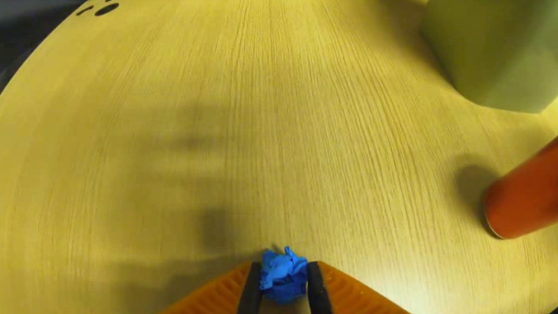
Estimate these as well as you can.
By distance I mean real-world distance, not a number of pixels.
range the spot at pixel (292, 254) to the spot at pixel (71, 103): 27.7 cm
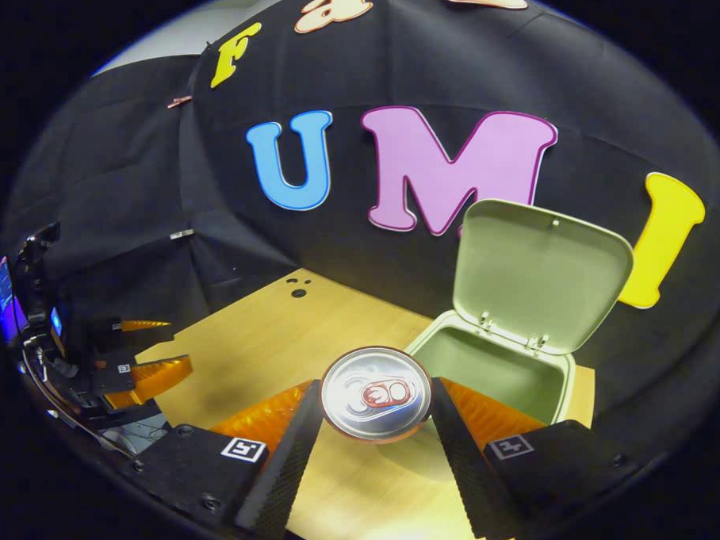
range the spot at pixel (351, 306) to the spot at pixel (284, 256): 41.5 cm
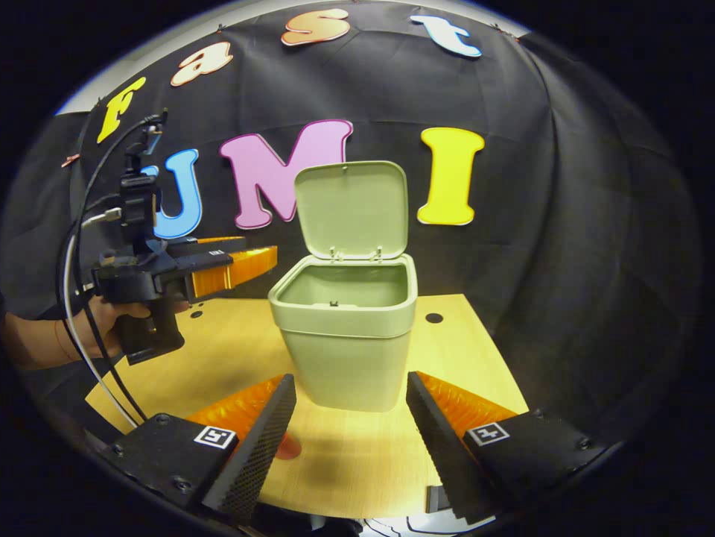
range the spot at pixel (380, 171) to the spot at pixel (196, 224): 59.7 cm
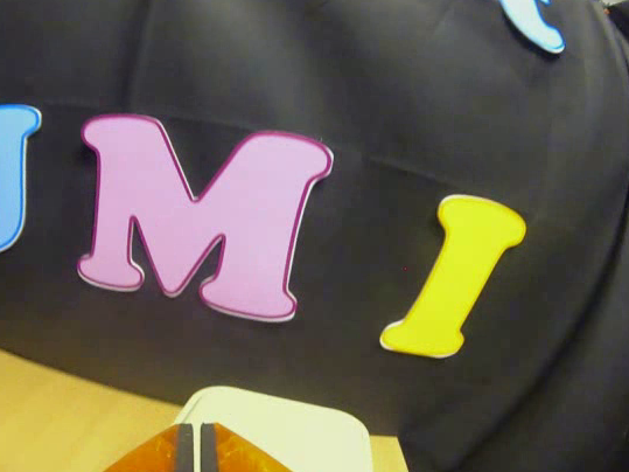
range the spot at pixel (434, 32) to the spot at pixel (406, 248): 36.3 cm
